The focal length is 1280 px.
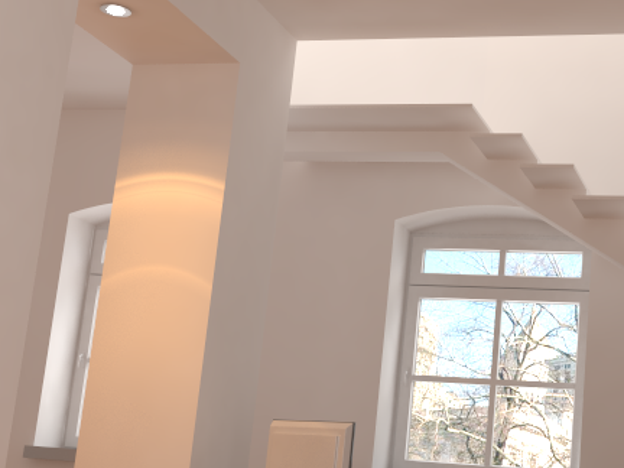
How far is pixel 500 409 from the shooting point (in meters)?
9.93

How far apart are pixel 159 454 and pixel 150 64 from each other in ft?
6.80

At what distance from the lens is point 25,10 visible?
5002 millimetres

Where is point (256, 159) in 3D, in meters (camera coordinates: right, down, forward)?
(-0.30, -0.40, 7.01)

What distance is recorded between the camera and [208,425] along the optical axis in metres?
6.55

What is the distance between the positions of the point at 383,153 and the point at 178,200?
1.58 metres

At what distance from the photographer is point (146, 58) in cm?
690

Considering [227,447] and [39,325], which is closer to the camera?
[227,447]

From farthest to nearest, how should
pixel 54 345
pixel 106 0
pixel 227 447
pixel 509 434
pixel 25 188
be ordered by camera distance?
pixel 509 434
pixel 54 345
pixel 227 447
pixel 106 0
pixel 25 188

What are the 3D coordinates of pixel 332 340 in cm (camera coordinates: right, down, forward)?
(14, 68, 831)

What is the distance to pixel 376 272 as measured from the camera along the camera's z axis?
27.3 ft

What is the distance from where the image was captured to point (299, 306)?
27.7 ft

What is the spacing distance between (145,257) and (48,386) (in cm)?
268

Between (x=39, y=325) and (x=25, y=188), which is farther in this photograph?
(x=39, y=325)

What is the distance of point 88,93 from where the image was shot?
8985 millimetres

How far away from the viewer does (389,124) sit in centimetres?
764

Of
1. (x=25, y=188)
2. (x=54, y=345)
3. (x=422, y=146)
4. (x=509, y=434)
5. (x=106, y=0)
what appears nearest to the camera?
(x=25, y=188)

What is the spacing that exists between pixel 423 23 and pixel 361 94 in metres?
1.67

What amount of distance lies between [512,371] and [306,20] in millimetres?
3933

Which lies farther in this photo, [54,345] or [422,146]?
[54,345]

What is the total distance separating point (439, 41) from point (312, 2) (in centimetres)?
184

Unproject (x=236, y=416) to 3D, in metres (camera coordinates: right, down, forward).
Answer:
(-0.39, 0.96, 6.85)

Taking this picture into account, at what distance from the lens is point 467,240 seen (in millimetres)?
8484
